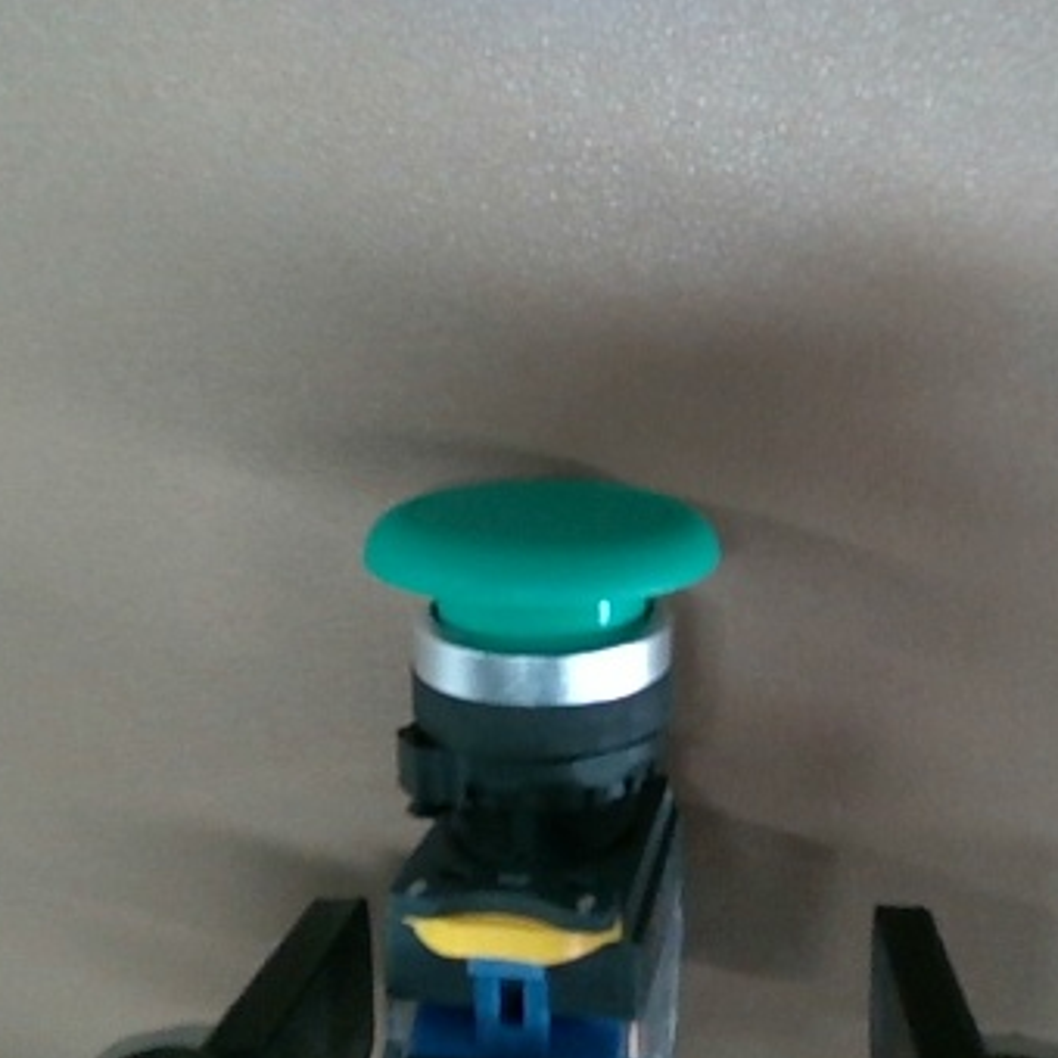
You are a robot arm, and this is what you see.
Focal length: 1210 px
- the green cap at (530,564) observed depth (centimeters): 11.9
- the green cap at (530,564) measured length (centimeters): 3.5
